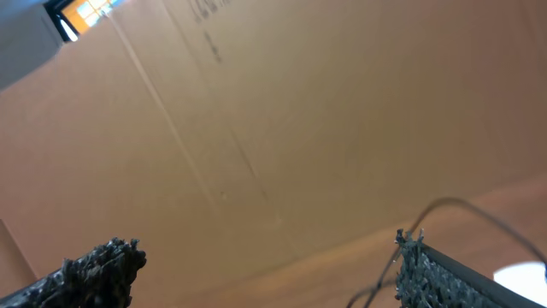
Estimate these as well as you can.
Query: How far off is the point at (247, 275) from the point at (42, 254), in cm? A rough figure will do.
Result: 67
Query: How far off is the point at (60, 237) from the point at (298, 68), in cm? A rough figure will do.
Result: 86
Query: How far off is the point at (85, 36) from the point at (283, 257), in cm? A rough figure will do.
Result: 76
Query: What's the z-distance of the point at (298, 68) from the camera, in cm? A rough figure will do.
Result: 61
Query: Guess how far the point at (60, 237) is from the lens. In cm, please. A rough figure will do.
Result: 84
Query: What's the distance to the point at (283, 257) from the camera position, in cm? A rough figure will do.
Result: 70
